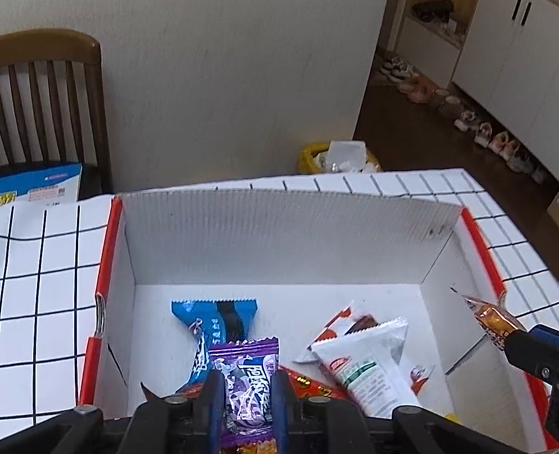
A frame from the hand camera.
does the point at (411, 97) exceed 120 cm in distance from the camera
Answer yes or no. yes
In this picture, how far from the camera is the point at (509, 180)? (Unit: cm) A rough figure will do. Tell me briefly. The point at (509, 180) sits 197 cm from the camera.
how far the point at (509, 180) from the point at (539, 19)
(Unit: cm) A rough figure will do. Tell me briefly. The point at (509, 180) and the point at (539, 19) sit about 89 cm from each other.
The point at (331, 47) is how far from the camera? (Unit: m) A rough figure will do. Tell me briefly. The camera sees the point at (331, 47) at a depth of 1.10 m.
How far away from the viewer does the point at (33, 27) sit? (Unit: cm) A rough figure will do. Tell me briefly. Measured from the camera, the point at (33, 27) is 75 cm away.
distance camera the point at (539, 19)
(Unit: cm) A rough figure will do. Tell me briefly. The point at (539, 19) has a depth from the camera of 159 cm.
